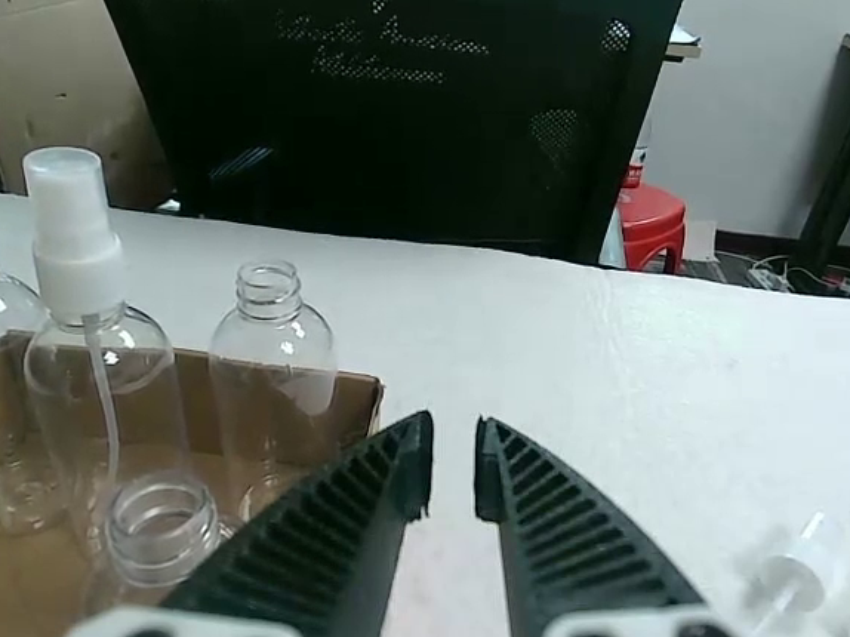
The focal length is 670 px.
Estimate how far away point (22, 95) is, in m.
1.221
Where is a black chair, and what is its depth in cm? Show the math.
Position in the image: (415, 107)
Opposite edges: (151, 119), (643, 119)
Size in pixels = 643 - 151 = 492 px
Actual size ≈ 45.7 cm
Depth = focal length × actual size / size in pixels = 670 × 45.7 / 492 = 62.2 cm
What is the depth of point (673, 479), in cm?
33.2
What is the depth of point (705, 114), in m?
2.189
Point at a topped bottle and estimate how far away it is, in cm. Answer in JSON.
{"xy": [76, 344], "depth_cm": 20.8}
